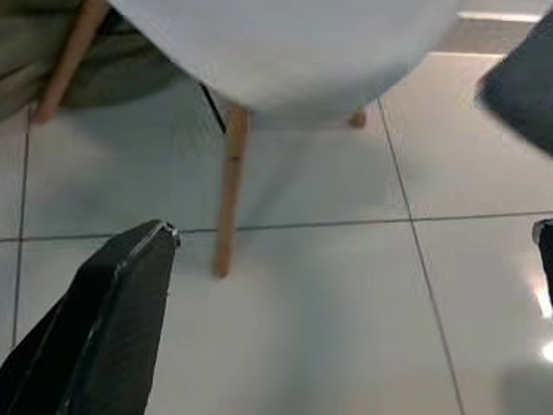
(1) How far back from the lens is the spot at pixel 8,297 (centimeters)? Round it. Reply in plain English.
Solution: Looks like 79 centimeters.
(2) How far away from the viewer does the spot at pixel 147,143 sit (centimeters)? Round it. Reply in plain English.
Solution: About 91 centimeters.
(3) Say whether the spot at pixel 17,117 is located less than 40 centimeters from the camera that shot this. (yes/no)
Solution: no
(4) Which has the lower depth value, the spot at pixel 73,400 or the spot at pixel 325,230? Reply in plain English.
Solution: The spot at pixel 73,400 is closer.
